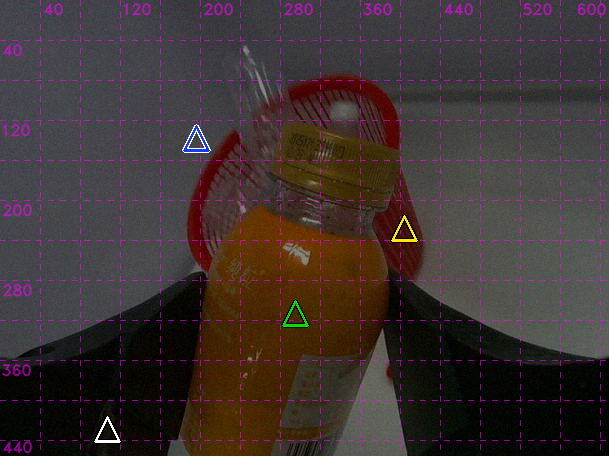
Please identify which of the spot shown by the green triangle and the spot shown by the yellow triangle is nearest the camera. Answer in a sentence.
That's the spot shown by the green triangle.

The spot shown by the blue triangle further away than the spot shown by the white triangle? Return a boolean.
True

